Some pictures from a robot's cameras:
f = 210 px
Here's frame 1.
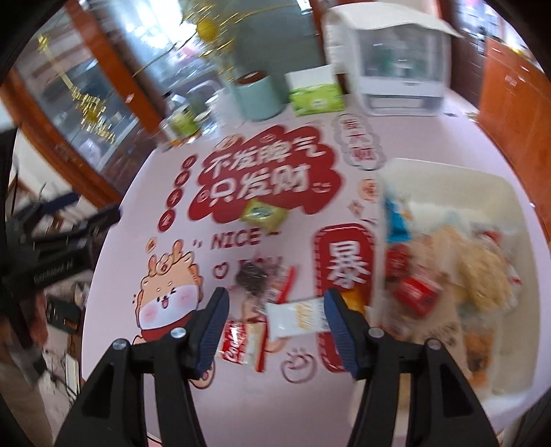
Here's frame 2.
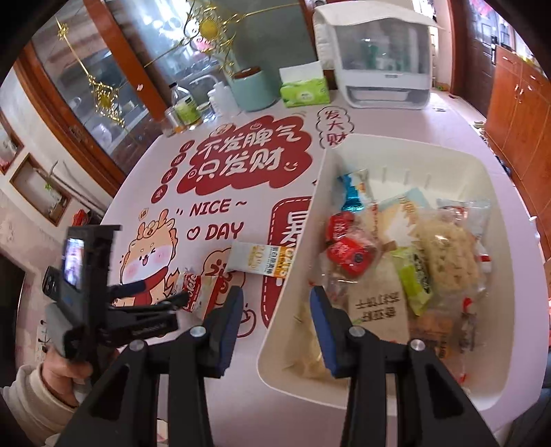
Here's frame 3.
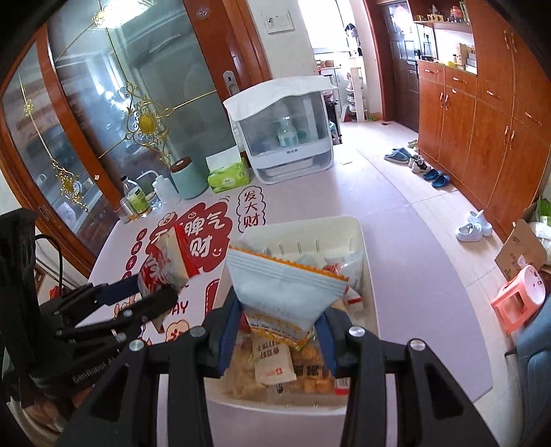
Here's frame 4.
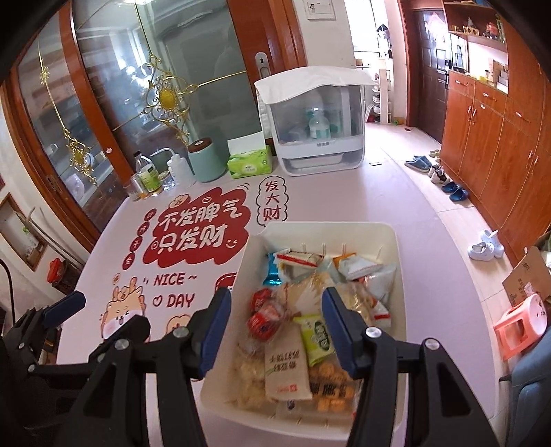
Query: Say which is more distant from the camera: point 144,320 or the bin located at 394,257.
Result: It's the bin located at 394,257.
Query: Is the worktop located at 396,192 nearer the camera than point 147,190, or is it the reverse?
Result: The nearer one is the worktop located at 396,192.
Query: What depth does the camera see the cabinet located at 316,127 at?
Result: Depth: 48.3 centimetres.
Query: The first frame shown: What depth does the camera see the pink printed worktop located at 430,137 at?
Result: Roughly 33.8 centimetres.
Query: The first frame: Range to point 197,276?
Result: Roughly 33.5 centimetres from the viewpoint.
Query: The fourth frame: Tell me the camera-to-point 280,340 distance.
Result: Maybe 26.4 centimetres.
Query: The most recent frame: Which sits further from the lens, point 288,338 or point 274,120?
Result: The farther one is point 274,120.
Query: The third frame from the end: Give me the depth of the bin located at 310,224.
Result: It's 21.1 centimetres away.
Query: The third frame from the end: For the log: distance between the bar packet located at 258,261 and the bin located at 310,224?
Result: I'd say 9.6 centimetres.
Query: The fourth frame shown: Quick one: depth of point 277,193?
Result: The camera is 55.8 centimetres from point 277,193.
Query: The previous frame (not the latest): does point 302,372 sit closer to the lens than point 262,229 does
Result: yep
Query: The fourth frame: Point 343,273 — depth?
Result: 31.1 centimetres or so.
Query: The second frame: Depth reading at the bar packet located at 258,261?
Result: About 27.3 centimetres from the camera.
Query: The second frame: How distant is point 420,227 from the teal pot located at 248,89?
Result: Around 56.8 centimetres, point to point.
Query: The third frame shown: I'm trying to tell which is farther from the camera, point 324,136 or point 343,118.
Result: Looks like point 343,118.
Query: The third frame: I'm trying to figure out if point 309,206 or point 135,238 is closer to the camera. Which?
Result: The closer one is point 309,206.
